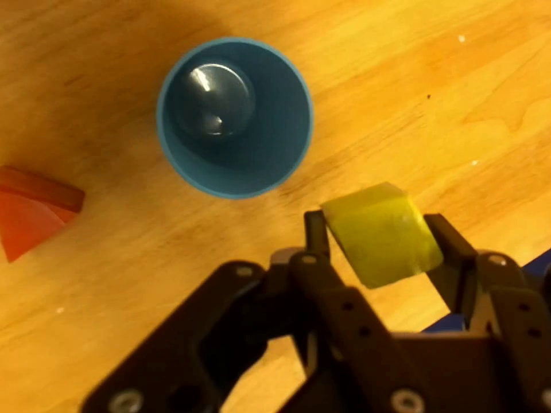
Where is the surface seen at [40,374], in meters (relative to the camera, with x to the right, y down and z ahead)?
(-0.158, 0.114, 0.297)

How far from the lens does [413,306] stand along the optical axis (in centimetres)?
37.7

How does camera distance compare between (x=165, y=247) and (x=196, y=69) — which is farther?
(x=165, y=247)

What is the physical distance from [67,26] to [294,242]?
7.68 inches

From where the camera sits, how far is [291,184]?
30.1 centimetres

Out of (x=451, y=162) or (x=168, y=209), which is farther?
(x=451, y=162)

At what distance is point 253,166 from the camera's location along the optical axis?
245mm

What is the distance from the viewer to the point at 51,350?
29.4cm

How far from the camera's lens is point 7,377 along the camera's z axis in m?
0.292

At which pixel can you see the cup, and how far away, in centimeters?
(283, 120), 23.9 centimeters

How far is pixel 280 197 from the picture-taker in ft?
0.990

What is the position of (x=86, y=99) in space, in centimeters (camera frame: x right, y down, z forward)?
(-10.7, -6.1, 24.9)

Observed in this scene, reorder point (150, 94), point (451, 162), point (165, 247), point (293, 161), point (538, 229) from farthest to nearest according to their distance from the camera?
point (538, 229)
point (451, 162)
point (165, 247)
point (150, 94)
point (293, 161)

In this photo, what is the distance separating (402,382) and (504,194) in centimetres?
34.5

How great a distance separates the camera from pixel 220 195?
0.684 feet

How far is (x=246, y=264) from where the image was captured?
12.0 centimetres

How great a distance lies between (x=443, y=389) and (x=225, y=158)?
0.663ft

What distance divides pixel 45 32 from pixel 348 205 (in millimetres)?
190

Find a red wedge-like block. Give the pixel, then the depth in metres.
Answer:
(31, 212), 0.235 metres

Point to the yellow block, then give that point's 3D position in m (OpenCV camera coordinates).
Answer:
(386, 237), at (0.040, 0.011, 0.147)
